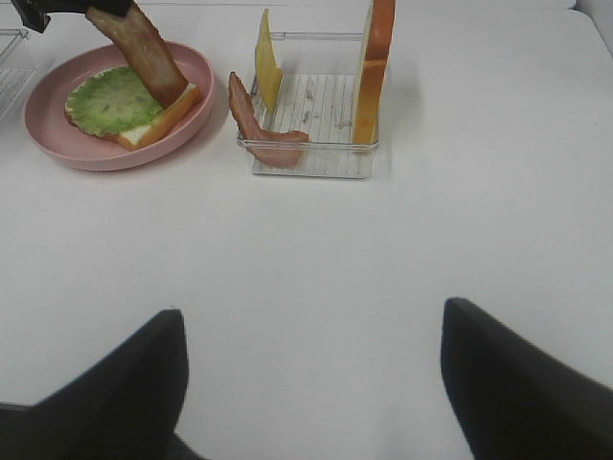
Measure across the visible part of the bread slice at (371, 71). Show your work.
Actual span ≈ 2.2 cm
Opposite edges: (359, 69), (384, 73)
Span in the image = √((384 - 359)² + (73 - 69)²) = 25 px
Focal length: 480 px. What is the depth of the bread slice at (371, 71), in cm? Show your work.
Distance from the camera = focal length · actual span / span in the image = 480 · 2.2 / 25 = 42.2 cm
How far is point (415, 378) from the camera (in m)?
0.345
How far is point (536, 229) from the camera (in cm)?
42.3
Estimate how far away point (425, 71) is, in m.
0.577
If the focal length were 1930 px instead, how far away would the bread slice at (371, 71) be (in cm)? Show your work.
Distance from the camera = focal length · actual span / span in the image = 1930 · 2.2 / 25 = 169.8 cm
